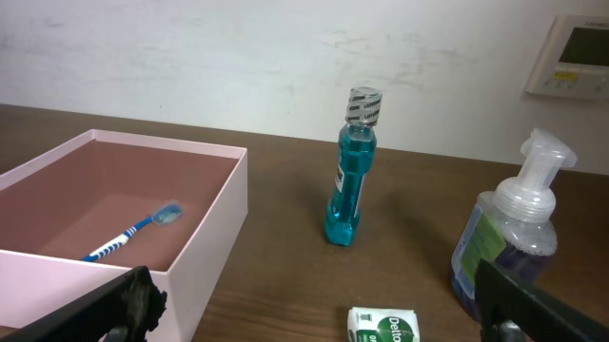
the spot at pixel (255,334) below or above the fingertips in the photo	below
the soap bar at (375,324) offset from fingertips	right by 6 centimetres, down by 14 centimetres, forward by 10 centimetres
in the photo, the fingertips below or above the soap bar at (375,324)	above
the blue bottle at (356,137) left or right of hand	right
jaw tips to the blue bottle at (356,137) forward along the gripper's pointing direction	21 centimetres
